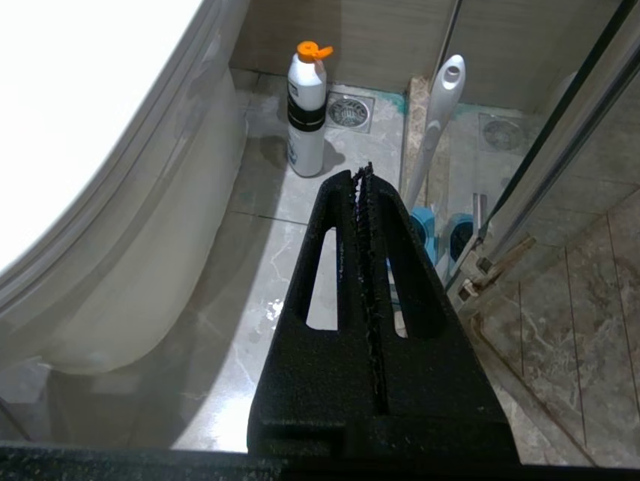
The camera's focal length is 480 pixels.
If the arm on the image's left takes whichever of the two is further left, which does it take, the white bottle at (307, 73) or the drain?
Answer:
The white bottle.
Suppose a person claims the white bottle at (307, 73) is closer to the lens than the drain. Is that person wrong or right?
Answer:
Wrong.
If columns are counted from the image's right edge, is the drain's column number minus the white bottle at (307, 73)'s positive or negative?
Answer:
Negative.
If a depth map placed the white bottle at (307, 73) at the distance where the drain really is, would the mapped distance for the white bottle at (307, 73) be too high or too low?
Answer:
Too low.
